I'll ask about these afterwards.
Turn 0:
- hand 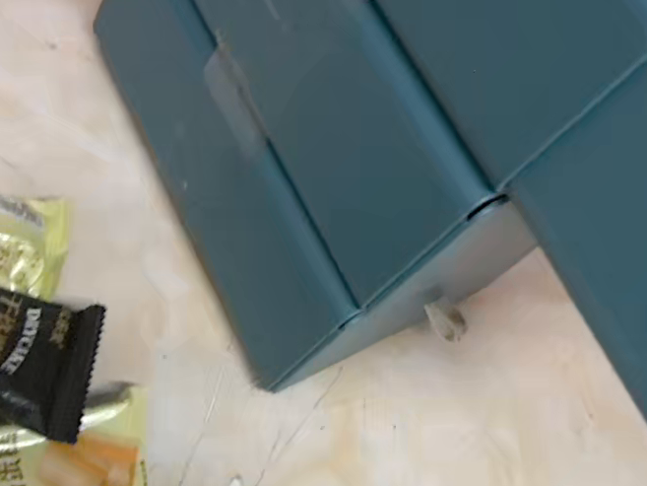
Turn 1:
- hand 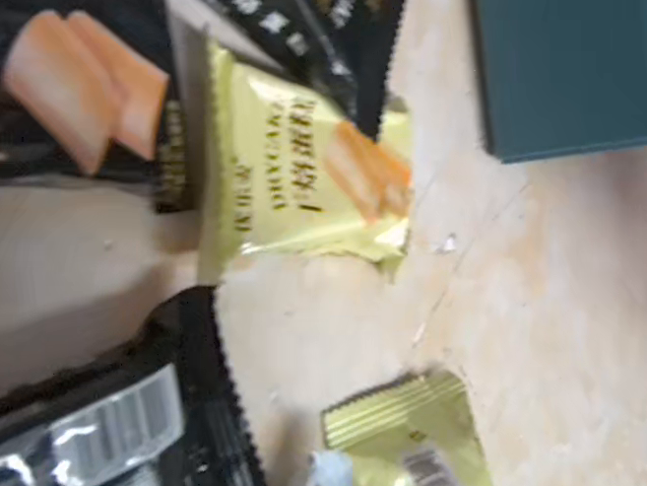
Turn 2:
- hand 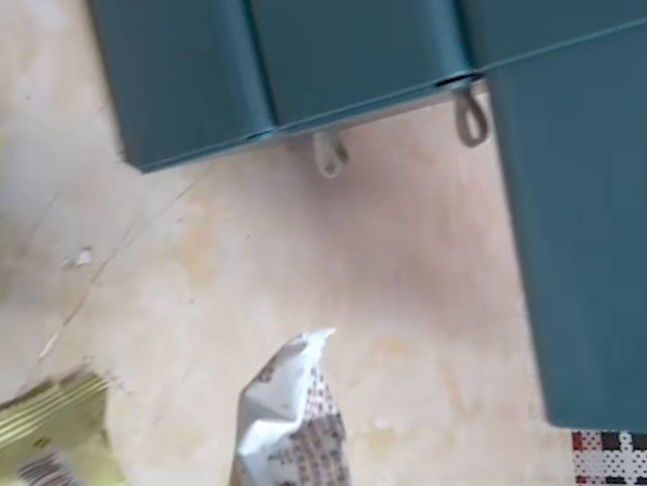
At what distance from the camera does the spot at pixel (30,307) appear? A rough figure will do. ~24cm
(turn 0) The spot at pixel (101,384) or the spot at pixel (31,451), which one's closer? the spot at pixel (31,451)
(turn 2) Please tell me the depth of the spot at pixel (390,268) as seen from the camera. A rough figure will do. ~45cm
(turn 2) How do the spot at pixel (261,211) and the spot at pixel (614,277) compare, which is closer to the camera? the spot at pixel (614,277)
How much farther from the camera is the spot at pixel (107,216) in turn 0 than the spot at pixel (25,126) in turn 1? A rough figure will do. 19cm
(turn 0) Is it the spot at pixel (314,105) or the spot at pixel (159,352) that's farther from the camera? the spot at pixel (159,352)
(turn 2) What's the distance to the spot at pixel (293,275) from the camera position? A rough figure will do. ~36cm
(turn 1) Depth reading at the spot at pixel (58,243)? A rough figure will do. ~14cm
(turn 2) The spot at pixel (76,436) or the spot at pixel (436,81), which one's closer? the spot at pixel (436,81)
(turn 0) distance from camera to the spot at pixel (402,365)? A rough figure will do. ~36cm
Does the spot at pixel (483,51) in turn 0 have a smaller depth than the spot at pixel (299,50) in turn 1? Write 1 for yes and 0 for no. 0
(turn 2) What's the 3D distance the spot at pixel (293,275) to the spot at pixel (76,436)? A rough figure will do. ~15cm
